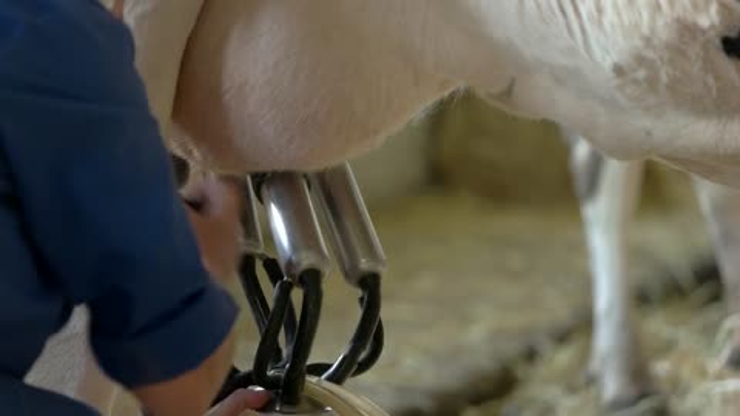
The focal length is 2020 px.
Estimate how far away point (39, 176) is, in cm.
208.1
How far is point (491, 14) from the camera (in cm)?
257.0
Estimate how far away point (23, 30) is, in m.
2.10
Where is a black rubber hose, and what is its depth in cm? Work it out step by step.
Pixel: (302, 338)
Edge pixels: (290, 404), (315, 270)
Size in pixels = sqrt((315 - 290)^2 + (404 - 270)^2) = 136 px
Actual size ≈ 17.0 cm
Depth = focal length * actual size / size in pixels = 2020 * 17.0 / 136 = 252.5 cm
